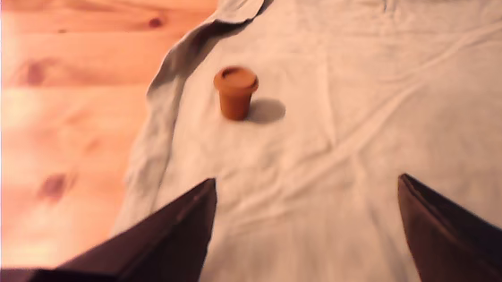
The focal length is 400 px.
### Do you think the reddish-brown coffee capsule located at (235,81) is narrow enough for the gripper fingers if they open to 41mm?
Yes.

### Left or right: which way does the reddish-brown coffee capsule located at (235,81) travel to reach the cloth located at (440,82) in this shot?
Right.

